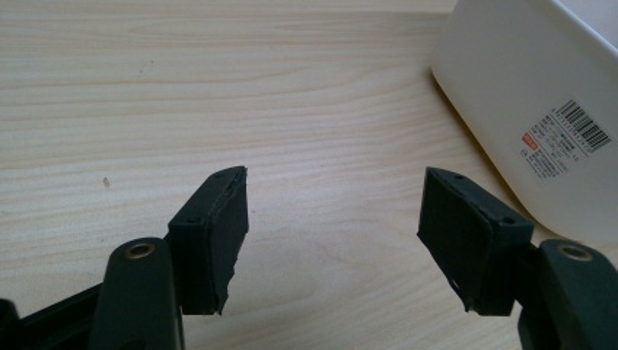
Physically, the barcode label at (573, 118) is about 2.3 cm in length.
